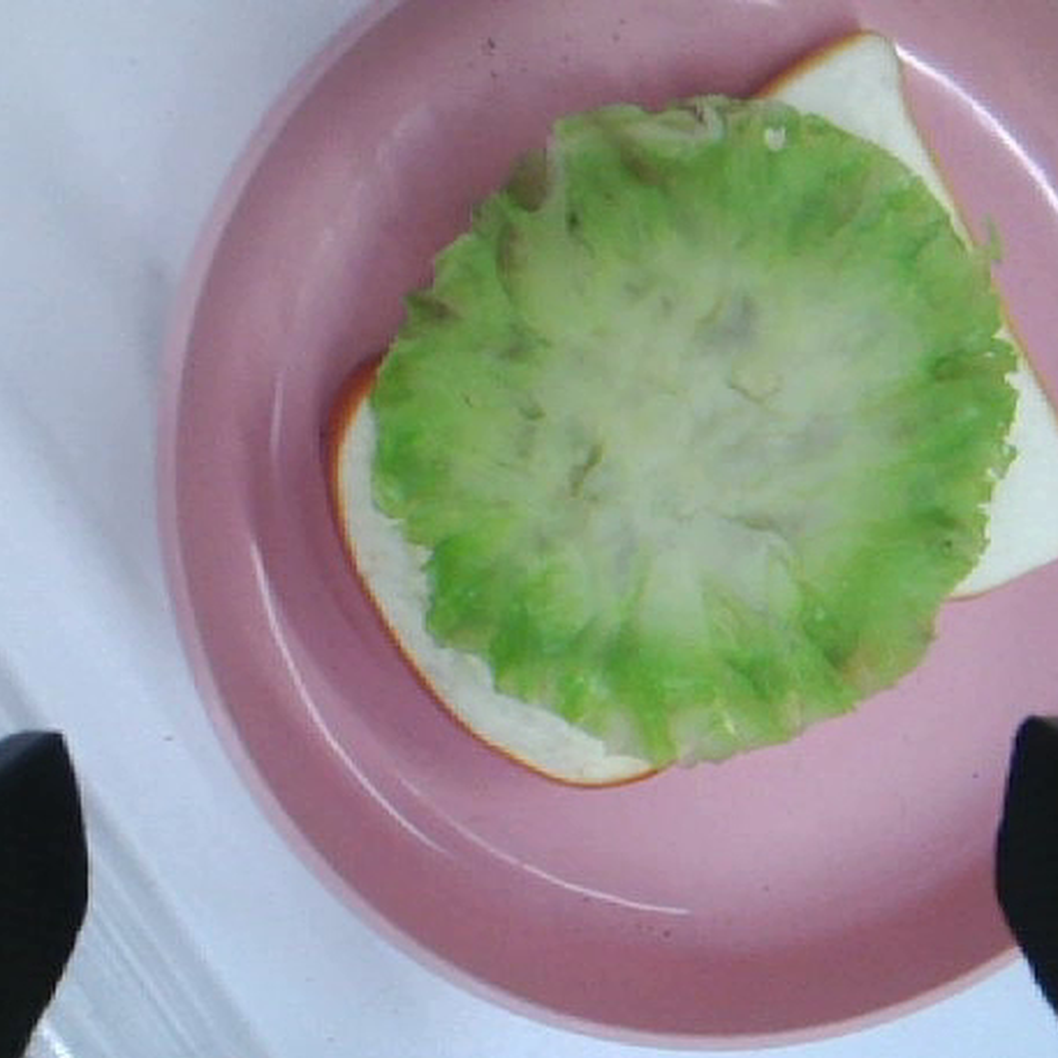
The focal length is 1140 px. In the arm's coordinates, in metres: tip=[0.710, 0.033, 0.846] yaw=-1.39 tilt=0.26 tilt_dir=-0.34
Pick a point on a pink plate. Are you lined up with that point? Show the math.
Pink plate: pixel (785, 892)
Spot straight below the gripper: (471, 623)
Error right in the image ≈ 0.068 m
Error up in the image ≈ -0.063 m
Image right, in the arm's axes = (cos(yaw), sin(yaw)) = (cos(-1.39), sin(-1.39)) = (0.180, -0.984)
Image up, in the arm's axes = (-sin(yaw), cos(yaw)) = (0.984, 0.180)
Move = error right * image right + error up * image up = 0.068 * (0.180, -0.984) + (-0.063) * (0.984, 0.180) = (-0.050, -0.078) m
Target = tip + move = (0.710, 0.033) + (-0.050, -0.078) = (0.660, -0.045) m
Length of the move = sqrt((-0.050)^2 + (-0.078)^2) = 0.093 m
Lined up (within 0.02 m)? 0.093 >= 0.02, so no
